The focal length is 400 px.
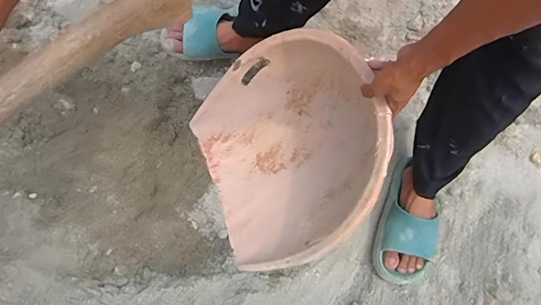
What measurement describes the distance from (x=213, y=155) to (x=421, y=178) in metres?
0.468

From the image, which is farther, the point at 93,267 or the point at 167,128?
the point at 167,128

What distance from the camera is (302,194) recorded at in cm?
84.3

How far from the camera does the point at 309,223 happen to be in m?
0.804

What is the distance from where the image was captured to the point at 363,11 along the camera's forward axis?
114.1 cm

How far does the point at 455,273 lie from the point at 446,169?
0.867ft

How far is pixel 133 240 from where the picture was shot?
83.7 cm

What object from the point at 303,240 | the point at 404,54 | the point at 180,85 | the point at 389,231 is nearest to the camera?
the point at 404,54

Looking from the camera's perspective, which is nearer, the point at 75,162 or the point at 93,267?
the point at 93,267

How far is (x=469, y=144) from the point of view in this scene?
747 mm

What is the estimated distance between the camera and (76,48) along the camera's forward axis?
36.4cm

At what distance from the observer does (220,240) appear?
86.5 cm

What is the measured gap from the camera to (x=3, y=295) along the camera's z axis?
64.9 centimetres

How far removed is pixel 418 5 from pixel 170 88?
0.759 metres

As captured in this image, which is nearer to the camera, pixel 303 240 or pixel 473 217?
pixel 303 240

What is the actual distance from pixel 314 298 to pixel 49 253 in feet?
1.753

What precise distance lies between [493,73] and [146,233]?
719mm

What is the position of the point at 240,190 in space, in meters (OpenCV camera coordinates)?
(-0.068, 0.086, 0.896)

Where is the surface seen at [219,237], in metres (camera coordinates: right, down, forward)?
(-0.111, 0.187, 0.870)

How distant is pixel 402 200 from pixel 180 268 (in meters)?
0.508

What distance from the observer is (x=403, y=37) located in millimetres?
1119

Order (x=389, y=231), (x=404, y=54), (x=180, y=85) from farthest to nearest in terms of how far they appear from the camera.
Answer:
(x=180, y=85), (x=389, y=231), (x=404, y=54)

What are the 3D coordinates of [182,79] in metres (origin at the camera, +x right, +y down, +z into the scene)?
(-0.218, -0.181, 0.983)
